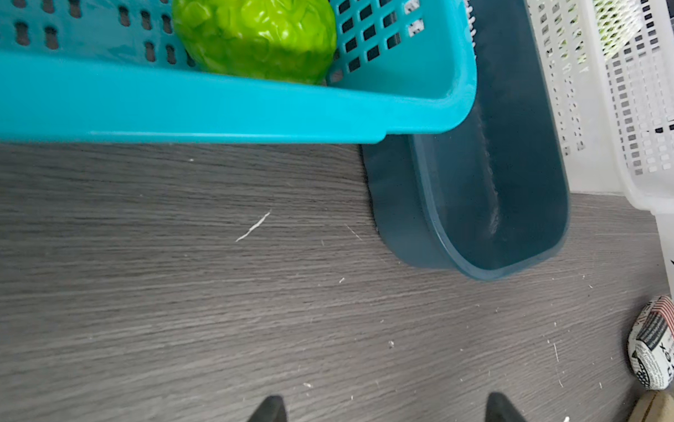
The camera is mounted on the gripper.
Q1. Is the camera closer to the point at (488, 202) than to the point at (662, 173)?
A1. Yes.

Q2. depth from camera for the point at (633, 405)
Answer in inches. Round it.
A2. 16in.

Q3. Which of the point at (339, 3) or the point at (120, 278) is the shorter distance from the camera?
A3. The point at (120, 278).

